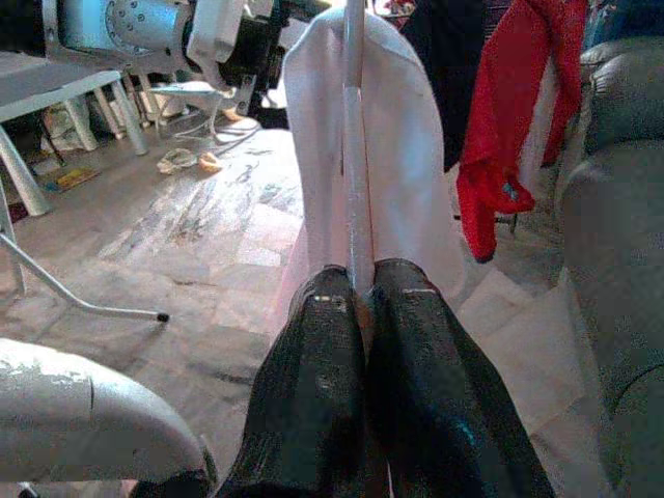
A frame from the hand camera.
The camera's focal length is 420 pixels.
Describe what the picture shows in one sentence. Two dark gripper fingers close on a whitish rod with a white cloth hanging behind it, while red and dark fabrics, a dark padded seat, a robotic arm and white furniture appear around a tiled floor.
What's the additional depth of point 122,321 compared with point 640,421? Roughly 0.709m.
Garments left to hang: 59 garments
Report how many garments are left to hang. There are 59 garments left to hang.
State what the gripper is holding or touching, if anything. The gripper is holding a whitish rod between its dark fingers.
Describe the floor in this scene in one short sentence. The floor is covered in pale, greyish tiles.
